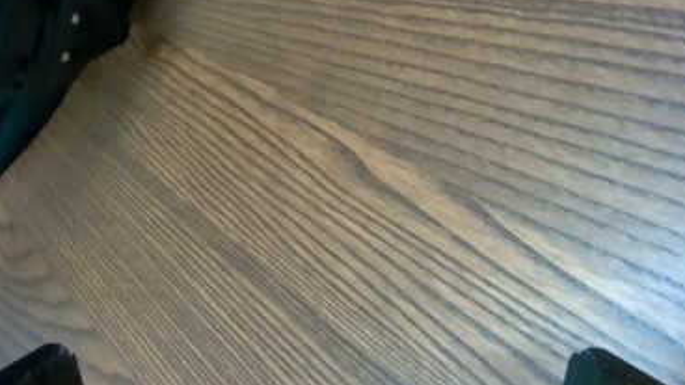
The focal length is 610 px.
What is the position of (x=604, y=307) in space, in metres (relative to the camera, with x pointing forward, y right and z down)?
(0.197, 0.083, 0.037)

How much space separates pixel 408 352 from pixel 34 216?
289mm

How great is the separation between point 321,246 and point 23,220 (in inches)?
10.01

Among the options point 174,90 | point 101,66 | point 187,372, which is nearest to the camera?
point 187,372

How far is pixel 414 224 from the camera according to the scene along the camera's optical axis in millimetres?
241

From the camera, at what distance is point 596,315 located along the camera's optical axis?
0.198m

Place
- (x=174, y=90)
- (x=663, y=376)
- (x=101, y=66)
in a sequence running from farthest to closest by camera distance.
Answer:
1. (x=101, y=66)
2. (x=174, y=90)
3. (x=663, y=376)

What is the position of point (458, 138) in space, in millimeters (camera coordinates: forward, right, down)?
(238, 45, -21)

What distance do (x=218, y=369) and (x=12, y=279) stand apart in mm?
202

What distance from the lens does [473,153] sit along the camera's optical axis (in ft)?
0.764

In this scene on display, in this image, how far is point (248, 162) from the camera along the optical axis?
29.8 centimetres

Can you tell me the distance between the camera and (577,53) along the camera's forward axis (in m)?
0.218

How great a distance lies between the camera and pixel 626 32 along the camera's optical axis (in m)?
0.210

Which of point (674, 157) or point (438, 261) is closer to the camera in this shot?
point (674, 157)

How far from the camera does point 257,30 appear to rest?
0.314 m

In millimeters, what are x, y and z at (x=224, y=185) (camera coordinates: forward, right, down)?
(305, -60, -4)

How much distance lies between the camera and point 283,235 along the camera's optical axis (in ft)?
0.905

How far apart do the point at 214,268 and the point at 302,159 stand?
0.231ft

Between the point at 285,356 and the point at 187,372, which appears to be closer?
the point at 285,356

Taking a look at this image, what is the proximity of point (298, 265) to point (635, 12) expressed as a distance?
0.541 ft

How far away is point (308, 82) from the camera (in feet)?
0.942

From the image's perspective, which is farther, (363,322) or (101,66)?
(101,66)

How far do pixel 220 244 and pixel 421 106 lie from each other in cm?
12.1
